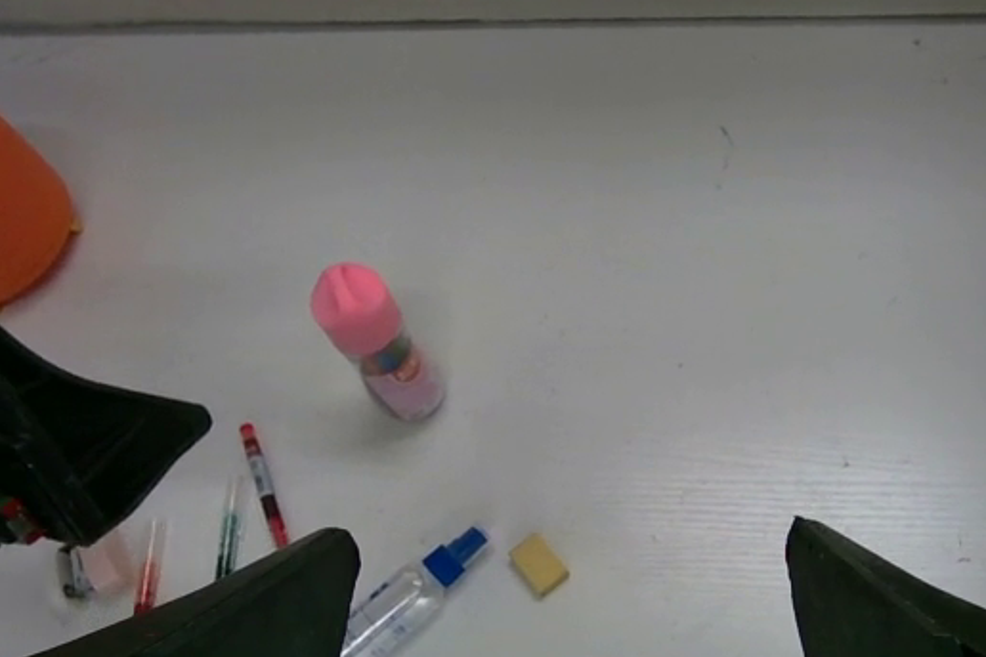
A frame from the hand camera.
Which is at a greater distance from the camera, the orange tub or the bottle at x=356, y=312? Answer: the orange tub
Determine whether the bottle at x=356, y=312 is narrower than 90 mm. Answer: yes
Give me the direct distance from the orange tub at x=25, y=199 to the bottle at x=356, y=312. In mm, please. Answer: approx. 335 mm
